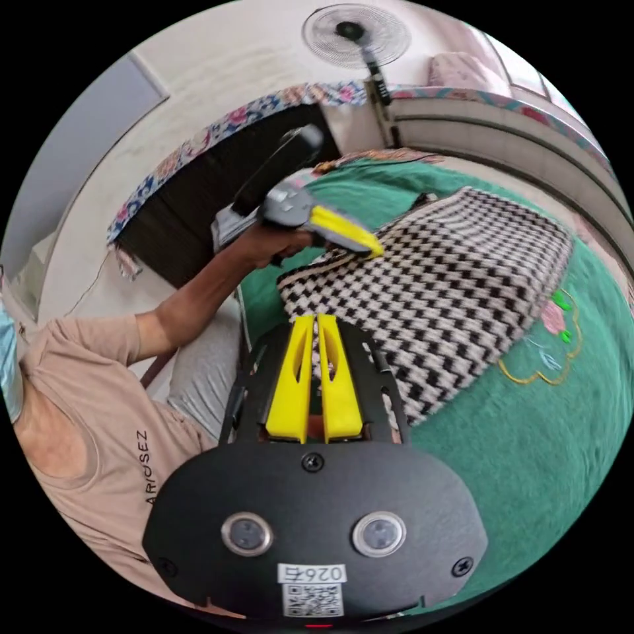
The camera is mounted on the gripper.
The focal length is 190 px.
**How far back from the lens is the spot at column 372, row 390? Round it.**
~7 cm.

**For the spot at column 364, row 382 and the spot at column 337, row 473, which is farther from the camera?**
The spot at column 364, row 382.

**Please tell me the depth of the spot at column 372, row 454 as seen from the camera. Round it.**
~5 cm.

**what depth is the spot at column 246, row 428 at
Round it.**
~6 cm.

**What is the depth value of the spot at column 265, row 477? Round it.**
~4 cm.

